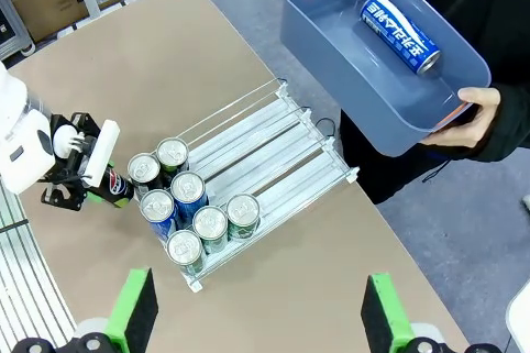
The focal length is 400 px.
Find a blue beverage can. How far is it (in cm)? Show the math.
Position in the image: (158, 209)
Endpoints: (149, 222), (175, 205)
Size in pixels = sqrt((175 - 149)**2 + (222 - 205)**2) = 31 px
Physical size ~ 4.6 cm
Distance from the camera = focal length * physical size / size in pixels = 400 * 4.6 / 31 = 59.4 cm
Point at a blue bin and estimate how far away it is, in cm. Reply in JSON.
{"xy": [322, 39], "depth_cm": 48.2}
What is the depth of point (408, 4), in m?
0.528
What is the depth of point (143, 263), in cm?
68.2
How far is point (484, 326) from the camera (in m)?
1.535
